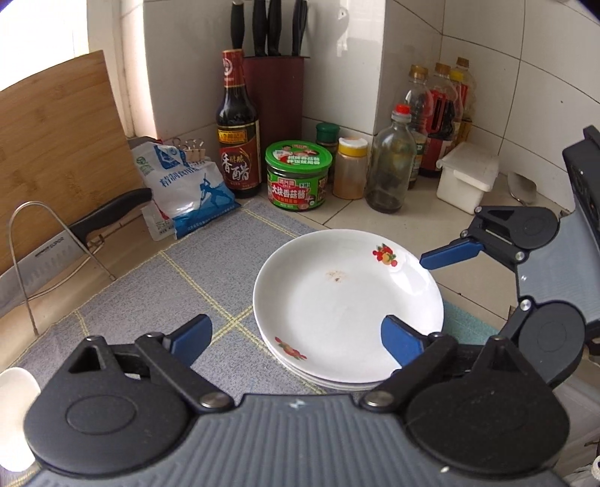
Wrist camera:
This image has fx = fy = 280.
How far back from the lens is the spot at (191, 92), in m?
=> 0.387 metres.
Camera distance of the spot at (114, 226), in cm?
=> 39.6 centimetres.
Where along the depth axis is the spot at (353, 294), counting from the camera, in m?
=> 0.284 metres.
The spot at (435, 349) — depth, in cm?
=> 8.1 centimetres.
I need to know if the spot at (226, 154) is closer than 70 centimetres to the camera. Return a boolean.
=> True
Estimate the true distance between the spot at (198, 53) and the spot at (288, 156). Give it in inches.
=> 9.5 inches.
